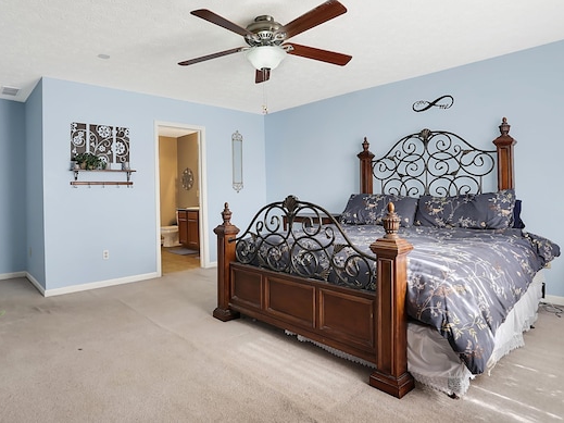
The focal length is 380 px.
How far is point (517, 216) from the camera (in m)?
3.643
